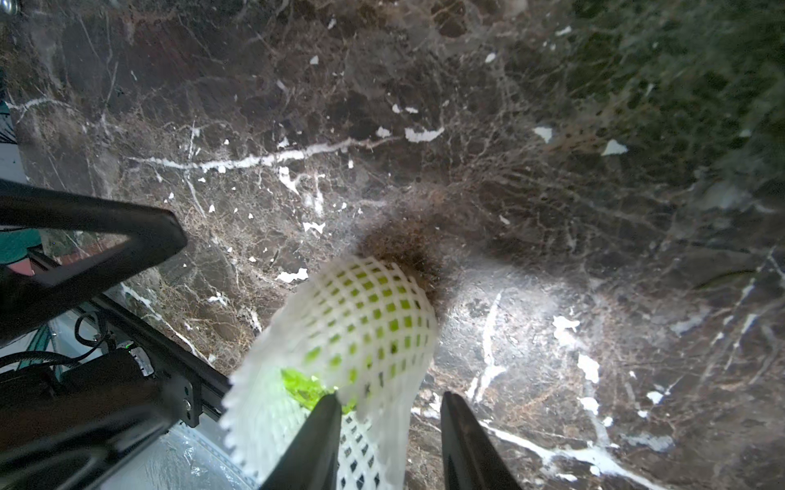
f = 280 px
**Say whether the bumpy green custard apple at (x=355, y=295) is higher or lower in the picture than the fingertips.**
Higher.

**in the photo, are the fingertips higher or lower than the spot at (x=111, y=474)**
Higher.

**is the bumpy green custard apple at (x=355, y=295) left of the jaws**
Yes.

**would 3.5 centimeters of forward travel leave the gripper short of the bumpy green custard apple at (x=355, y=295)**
Yes.

